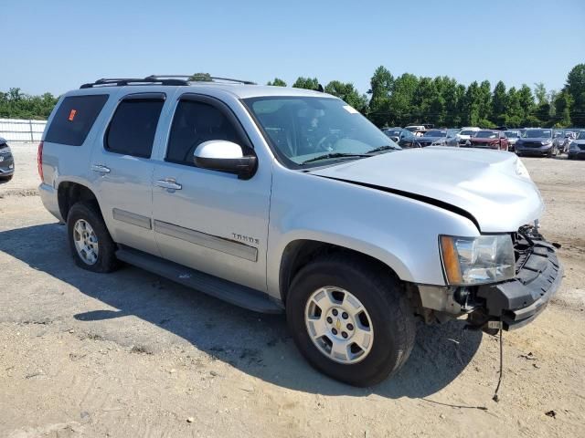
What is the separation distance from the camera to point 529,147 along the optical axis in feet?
89.3

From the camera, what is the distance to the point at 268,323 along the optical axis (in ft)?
13.1

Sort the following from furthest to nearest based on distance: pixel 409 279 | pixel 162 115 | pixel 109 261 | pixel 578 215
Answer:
pixel 578 215, pixel 109 261, pixel 162 115, pixel 409 279

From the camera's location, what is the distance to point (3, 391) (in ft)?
9.98

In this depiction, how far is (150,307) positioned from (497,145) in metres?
27.2

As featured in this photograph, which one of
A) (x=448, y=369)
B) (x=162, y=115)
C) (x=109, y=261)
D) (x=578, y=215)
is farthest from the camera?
(x=578, y=215)

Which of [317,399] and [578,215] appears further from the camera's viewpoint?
[578,215]

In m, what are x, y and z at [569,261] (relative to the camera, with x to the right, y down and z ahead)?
(3.22, 0.50, 5.54)

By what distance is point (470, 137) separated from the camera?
95.9 ft

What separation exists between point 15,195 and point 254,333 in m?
8.07

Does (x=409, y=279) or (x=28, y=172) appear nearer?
(x=409, y=279)

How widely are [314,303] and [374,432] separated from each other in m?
0.86

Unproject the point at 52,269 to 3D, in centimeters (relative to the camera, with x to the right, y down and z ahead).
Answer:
(-267, 56, 529)

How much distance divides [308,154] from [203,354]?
167 centimetres

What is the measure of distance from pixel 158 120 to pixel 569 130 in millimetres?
47423

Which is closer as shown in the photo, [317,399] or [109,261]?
[317,399]

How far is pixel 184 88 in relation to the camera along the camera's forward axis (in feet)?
13.6

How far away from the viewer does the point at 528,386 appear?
3080 mm

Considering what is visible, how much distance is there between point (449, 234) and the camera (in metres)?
2.58

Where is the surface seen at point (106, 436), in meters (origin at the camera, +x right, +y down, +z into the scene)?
(-1.02, 1.20, 2.61)

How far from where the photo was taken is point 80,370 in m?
3.27

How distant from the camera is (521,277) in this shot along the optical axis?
285 cm

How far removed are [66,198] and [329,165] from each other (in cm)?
348
